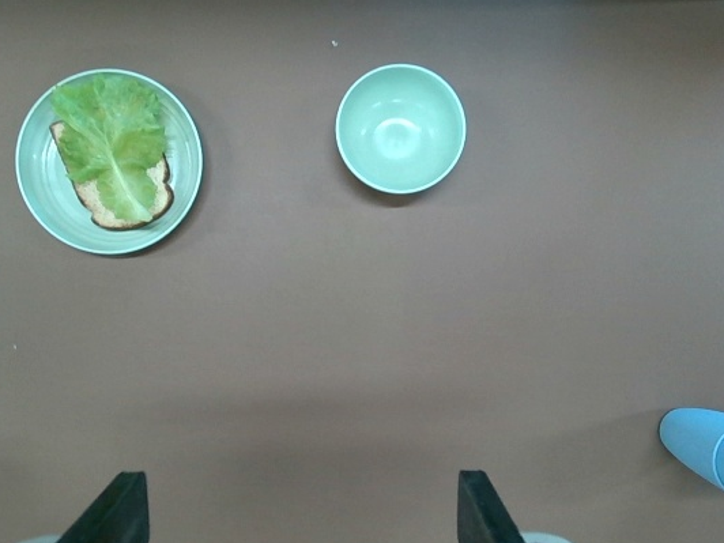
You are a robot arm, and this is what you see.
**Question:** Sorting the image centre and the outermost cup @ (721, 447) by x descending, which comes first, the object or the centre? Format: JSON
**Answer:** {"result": "the object"}

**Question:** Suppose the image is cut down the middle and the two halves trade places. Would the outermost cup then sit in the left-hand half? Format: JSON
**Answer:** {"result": "yes"}

